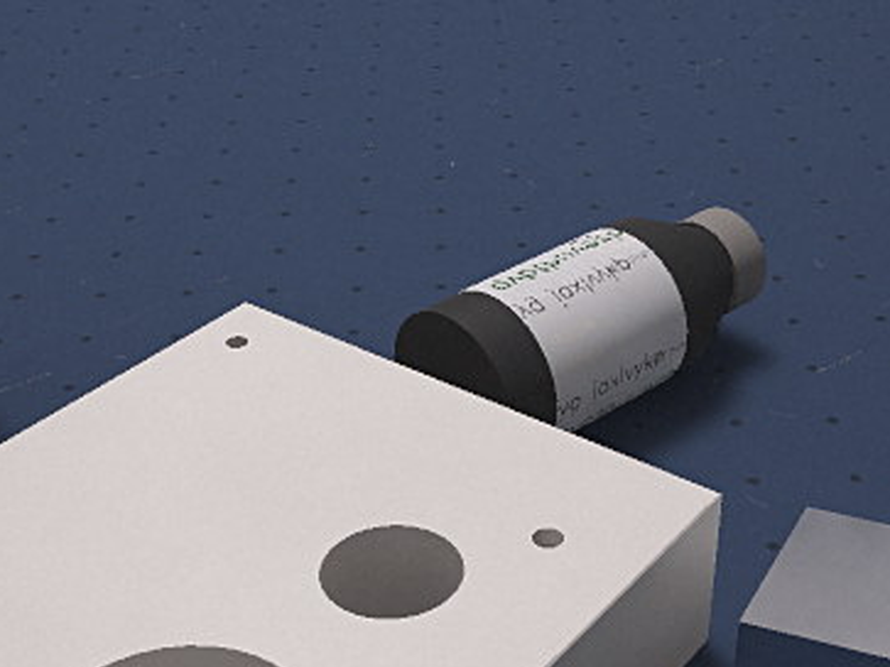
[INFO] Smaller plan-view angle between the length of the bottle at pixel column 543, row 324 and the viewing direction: 50°
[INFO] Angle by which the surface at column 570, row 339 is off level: 51°
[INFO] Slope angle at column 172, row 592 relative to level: 0°
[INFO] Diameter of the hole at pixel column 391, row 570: 1.1 inches
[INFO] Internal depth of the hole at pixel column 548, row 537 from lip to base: 0.2 inches
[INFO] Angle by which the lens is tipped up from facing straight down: 59°
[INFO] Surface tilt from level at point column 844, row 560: 20°
